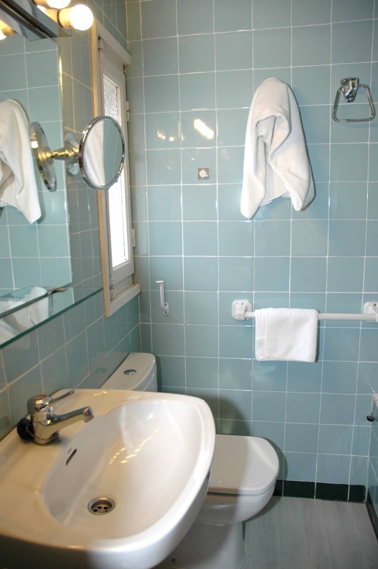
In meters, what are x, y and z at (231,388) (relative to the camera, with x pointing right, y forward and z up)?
(0.21, 2.11, -0.52)

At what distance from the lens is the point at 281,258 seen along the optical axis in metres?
1.95

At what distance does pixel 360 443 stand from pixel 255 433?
0.51 metres

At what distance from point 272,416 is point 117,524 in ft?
4.29

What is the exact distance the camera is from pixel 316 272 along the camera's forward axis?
1944 mm

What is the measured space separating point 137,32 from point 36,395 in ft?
5.32

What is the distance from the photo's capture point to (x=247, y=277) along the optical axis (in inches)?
78.4

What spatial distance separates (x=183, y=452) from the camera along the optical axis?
109 centimetres

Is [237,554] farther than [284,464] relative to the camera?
No

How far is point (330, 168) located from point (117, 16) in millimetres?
1103

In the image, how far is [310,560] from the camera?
175 cm

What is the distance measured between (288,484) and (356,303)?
98 centimetres

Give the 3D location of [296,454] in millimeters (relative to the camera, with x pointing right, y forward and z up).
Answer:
(535, 2109, -845)

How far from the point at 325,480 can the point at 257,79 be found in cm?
193

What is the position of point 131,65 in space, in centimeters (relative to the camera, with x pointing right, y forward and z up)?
(-26, 191, 99)

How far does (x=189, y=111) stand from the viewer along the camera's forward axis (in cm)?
190

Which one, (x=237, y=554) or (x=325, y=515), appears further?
(x=325, y=515)

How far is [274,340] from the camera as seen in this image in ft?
6.37

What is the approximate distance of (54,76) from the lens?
1221 millimetres

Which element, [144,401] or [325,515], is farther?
[325,515]

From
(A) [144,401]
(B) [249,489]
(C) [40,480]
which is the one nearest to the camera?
(C) [40,480]

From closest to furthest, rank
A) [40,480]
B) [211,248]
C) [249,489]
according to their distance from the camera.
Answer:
[40,480]
[249,489]
[211,248]

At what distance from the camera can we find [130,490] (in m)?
1.05
